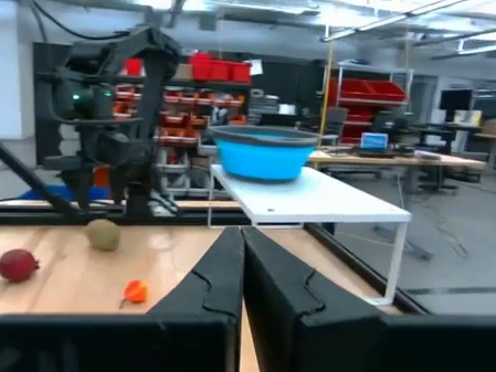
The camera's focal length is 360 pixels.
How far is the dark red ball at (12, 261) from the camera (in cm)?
49.4
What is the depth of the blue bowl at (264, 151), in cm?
58.9
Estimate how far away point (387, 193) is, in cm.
396.2
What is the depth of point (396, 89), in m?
4.666
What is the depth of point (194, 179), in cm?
240.7
